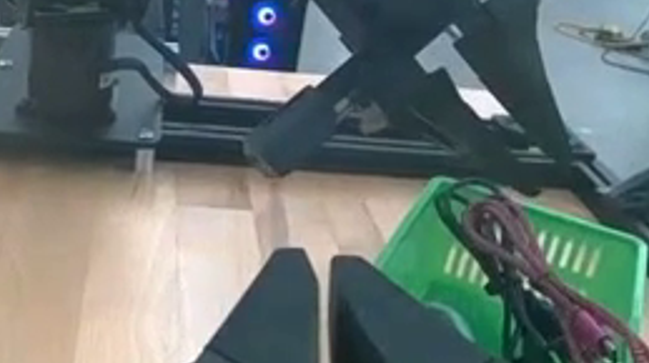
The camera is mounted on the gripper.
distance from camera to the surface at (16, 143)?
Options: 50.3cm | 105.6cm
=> 50.3cm
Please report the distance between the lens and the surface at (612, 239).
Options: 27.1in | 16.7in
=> 16.7in
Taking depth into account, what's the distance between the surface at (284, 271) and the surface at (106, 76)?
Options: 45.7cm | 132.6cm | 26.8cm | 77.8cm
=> 45.7cm
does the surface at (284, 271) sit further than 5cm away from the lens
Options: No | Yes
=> Yes
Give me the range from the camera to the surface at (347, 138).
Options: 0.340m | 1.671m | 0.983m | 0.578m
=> 0.578m
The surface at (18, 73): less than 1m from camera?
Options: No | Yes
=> Yes
